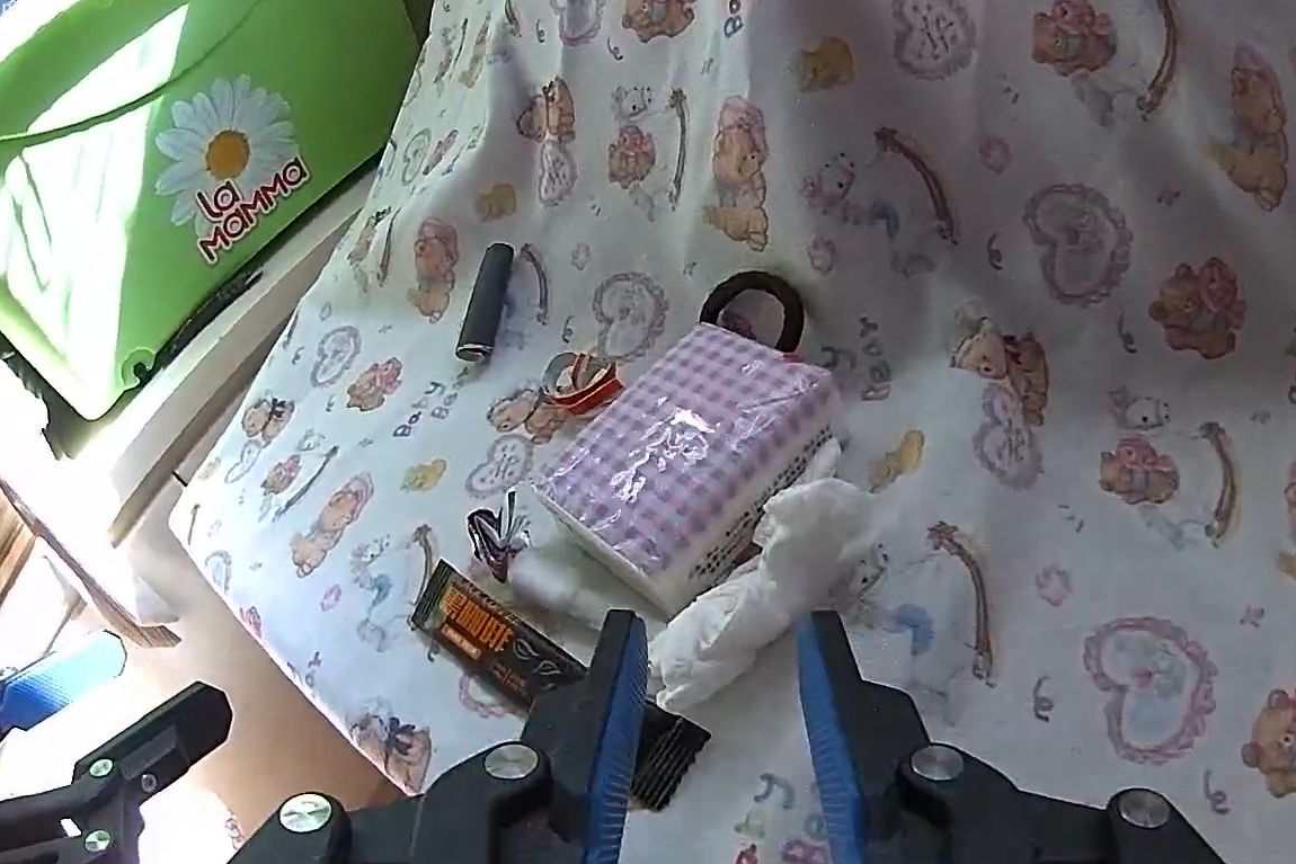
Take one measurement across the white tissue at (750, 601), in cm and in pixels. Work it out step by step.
Real size ≈ 6.4 cm
Edges: (660, 705), (852, 484)
Size in the image = √((852 - 660)² + (705 - 484)²) = 293 px
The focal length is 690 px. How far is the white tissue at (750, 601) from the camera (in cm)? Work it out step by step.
Depth = focal length × real size / size in the image = 690 × 6.4 / 293 = 15.1 cm
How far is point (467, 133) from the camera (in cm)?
29.1
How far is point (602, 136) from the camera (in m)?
0.245
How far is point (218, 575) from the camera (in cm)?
23.6
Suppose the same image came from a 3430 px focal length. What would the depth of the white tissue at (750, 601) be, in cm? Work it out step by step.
Depth = focal length × real size / size in the image = 3430 × 6.4 / 293 = 74.9 cm
